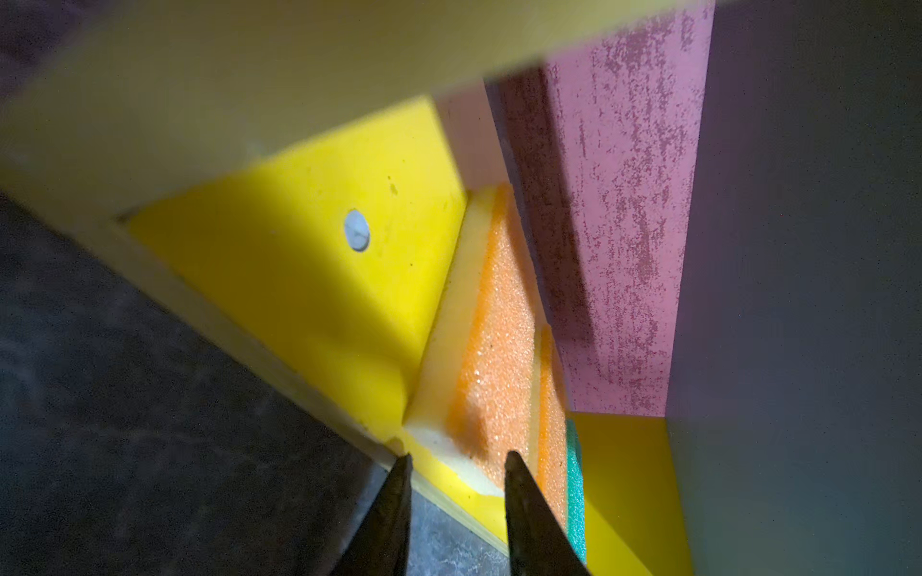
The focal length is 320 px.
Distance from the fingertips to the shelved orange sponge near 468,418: 1.5 cm.
